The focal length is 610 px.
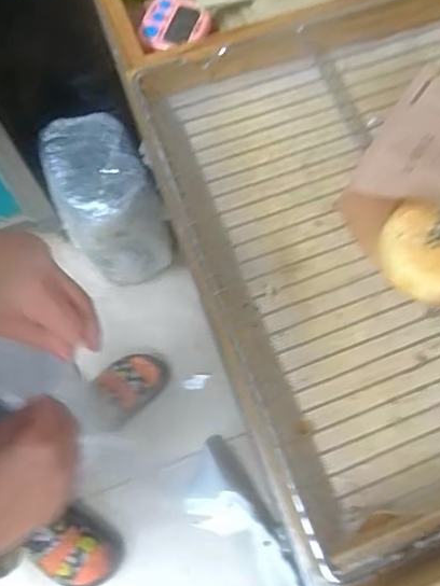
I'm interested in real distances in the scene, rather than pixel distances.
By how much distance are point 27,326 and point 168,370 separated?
90.4cm

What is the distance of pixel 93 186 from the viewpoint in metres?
1.063

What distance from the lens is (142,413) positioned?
4.168ft

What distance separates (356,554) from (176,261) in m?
0.966

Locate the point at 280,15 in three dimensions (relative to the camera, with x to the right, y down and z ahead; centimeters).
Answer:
(5.5, -24.8, 53.2)

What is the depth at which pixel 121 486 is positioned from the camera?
121.4 centimetres

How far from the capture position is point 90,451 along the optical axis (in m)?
1.238

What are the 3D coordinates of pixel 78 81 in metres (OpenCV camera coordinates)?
(-0.272, -0.409, 1.174)

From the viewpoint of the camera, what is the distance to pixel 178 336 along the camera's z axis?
1.321m

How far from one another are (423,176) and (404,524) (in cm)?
22.5

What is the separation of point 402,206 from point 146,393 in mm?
910

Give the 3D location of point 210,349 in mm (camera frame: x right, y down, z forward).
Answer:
(-17, 119, 1299)

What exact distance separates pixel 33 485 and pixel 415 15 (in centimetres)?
49.0

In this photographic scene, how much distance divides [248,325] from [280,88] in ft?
0.645

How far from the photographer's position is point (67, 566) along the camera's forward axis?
113.0cm

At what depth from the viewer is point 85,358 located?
1.342 meters

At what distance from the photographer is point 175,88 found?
0.510 meters

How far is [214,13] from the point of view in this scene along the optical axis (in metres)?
0.555
